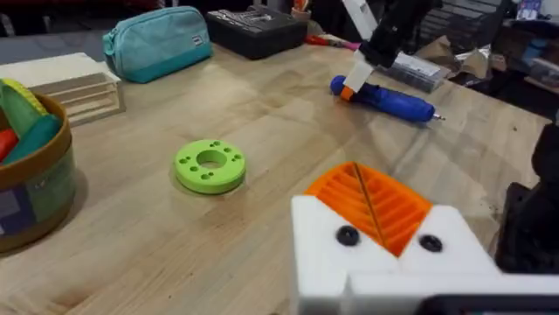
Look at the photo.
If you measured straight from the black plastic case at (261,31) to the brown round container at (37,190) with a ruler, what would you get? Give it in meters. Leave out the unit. 0.565
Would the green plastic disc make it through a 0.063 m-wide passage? no
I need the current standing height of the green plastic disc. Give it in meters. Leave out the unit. 0.022
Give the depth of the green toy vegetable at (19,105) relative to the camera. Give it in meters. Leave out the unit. 0.290
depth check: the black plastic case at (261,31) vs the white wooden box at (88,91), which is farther black plastic case
